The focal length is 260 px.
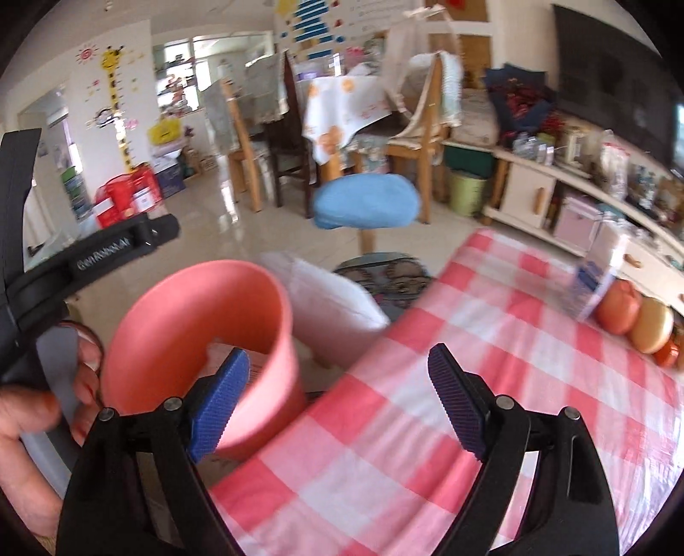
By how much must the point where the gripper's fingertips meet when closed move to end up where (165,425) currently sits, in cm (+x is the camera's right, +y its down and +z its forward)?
(-5.3, 0.7, -7.3)

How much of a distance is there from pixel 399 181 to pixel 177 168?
2.730 meters

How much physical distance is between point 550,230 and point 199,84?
174.37 inches

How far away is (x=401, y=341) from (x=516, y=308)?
0.163m

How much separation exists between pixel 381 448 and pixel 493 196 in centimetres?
141.7

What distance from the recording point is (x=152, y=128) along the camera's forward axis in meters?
1.976

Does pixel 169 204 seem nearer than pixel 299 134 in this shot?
No

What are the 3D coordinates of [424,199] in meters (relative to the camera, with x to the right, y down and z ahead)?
(0.452, -0.416, 1.272)

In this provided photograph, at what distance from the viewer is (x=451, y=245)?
3.925ft

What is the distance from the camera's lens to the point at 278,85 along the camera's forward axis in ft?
2.959

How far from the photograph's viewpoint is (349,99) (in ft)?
3.318

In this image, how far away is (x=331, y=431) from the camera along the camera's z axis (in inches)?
7.56

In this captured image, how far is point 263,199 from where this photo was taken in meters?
1.813

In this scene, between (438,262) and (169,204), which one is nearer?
(438,262)

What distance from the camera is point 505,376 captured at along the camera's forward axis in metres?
0.209

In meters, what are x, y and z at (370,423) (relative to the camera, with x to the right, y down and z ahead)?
(0.027, 0.121, 0.196)

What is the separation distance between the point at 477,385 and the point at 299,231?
1378mm

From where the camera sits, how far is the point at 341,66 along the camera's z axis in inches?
37.04

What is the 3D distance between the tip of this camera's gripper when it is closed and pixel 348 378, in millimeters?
118

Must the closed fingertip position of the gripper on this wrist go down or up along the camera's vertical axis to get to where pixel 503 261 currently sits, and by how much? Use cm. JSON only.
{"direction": "up", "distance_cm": 6.4}

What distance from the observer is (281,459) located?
174 millimetres

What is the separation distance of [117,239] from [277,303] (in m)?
0.173

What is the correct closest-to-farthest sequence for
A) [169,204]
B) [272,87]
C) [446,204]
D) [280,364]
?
[280,364]
[272,87]
[446,204]
[169,204]

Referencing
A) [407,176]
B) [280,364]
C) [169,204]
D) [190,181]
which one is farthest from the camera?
[190,181]

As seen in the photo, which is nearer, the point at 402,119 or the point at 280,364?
the point at 280,364

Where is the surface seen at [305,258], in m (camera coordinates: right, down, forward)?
(-0.148, -0.093, 1.201)

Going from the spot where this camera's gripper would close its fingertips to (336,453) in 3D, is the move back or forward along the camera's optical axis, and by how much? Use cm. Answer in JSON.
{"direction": "forward", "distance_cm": 4.8}
